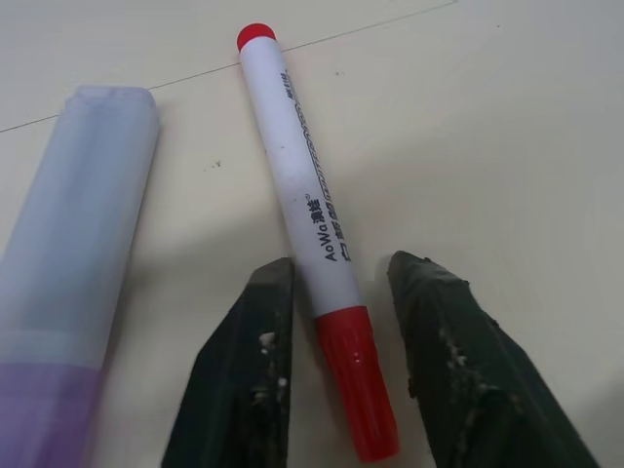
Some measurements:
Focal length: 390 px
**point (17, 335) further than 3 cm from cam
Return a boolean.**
True

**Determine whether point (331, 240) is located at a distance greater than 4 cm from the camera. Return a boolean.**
True

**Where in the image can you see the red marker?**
(306, 239)

